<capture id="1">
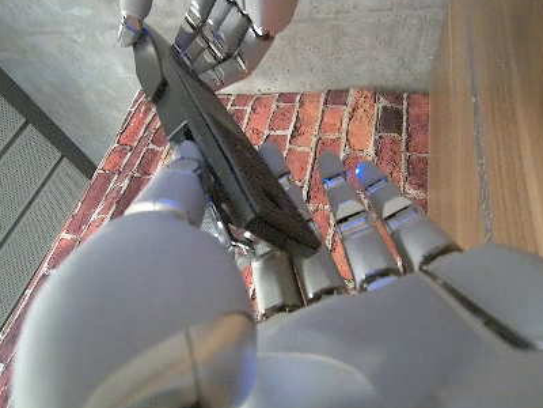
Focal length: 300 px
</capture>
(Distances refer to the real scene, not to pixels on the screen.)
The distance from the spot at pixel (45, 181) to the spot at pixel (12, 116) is twenty-seven centimetres.
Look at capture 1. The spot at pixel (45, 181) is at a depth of one hundred thirty-eight centimetres.
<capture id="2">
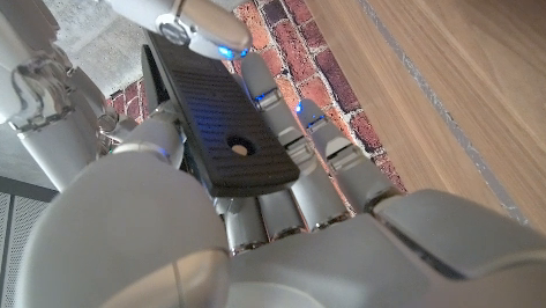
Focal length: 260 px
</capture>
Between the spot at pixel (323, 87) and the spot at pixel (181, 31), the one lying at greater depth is the spot at pixel (323, 87).
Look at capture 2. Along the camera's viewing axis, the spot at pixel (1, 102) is nine centimetres out.
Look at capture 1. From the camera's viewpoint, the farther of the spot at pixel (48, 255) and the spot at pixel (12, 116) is the spot at pixel (12, 116).
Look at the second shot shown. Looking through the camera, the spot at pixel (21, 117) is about ten centimetres away.
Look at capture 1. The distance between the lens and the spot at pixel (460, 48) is fifty centimetres.
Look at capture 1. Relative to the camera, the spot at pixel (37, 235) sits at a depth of one hundred thirty-six centimetres.
